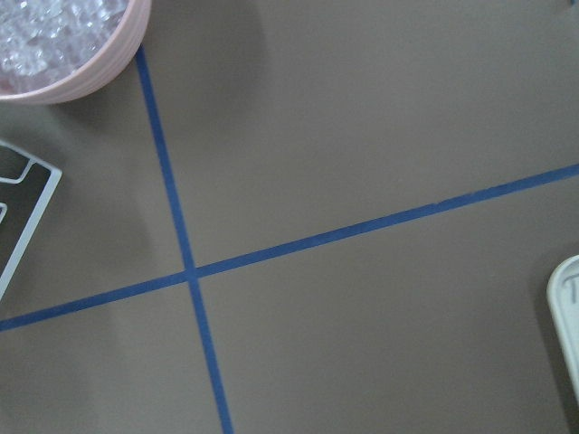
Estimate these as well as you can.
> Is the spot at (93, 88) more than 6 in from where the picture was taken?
Yes
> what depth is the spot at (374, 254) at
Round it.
15 in
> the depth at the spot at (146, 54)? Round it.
16 in
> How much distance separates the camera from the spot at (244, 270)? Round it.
15 in
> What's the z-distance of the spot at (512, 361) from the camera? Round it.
15 in
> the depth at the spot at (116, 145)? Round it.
16 in
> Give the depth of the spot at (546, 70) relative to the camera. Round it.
15 in
